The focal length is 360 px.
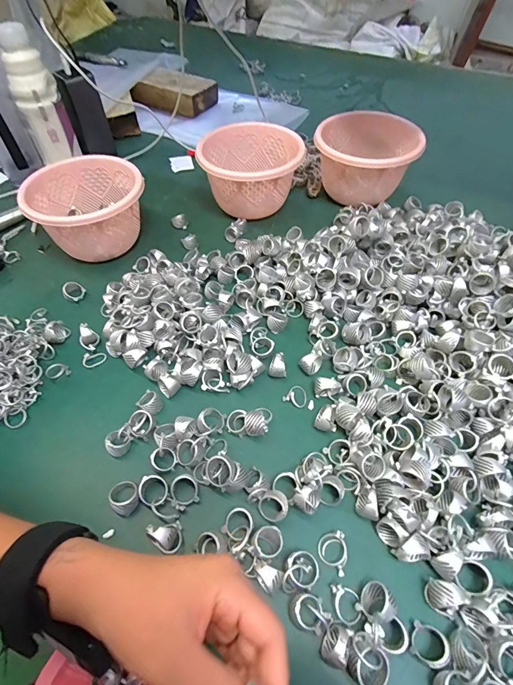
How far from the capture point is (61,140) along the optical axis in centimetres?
60.6

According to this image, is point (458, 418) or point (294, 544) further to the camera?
point (458, 418)

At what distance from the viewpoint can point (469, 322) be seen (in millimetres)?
394

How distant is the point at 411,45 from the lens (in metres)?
1.47

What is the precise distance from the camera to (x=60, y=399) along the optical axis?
1.204 ft

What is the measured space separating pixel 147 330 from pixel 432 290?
1.046ft

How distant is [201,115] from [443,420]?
2.545 ft

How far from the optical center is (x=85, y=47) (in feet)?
3.50

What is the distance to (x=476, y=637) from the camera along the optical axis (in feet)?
0.81

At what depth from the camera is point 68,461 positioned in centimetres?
33.2

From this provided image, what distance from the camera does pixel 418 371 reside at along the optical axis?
13.77 inches

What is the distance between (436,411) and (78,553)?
1.019 feet

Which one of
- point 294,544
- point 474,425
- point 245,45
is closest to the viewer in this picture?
point 294,544

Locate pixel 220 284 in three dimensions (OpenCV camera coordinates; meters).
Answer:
(-0.047, -0.074, 0.463)

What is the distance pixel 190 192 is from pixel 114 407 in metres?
0.42

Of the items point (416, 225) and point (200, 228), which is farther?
point (200, 228)

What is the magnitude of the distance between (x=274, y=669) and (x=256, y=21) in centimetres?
236.1

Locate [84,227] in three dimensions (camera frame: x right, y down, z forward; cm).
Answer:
(-20.6, -13.7, 42.8)

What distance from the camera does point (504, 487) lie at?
296 mm

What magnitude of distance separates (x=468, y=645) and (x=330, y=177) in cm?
56.5

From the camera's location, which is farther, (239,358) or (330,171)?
(330,171)

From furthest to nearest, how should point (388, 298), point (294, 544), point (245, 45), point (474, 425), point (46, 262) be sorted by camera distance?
1. point (245, 45)
2. point (46, 262)
3. point (388, 298)
4. point (474, 425)
5. point (294, 544)

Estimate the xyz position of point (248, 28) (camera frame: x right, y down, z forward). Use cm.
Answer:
(-4.0, -149.5, 176.7)
